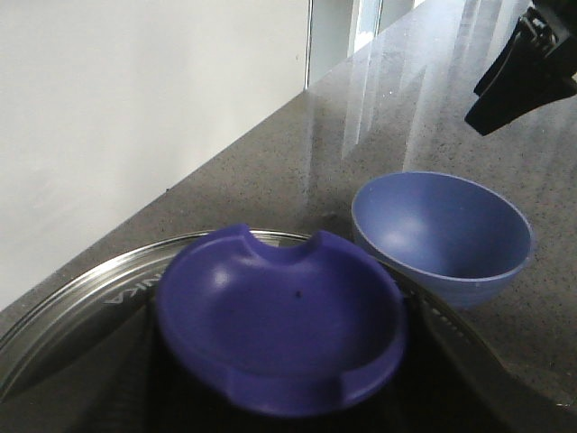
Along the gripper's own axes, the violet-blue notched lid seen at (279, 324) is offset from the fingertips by 0.2 centimetres left, 0.3 centimetres up and 0.3 centimetres back.
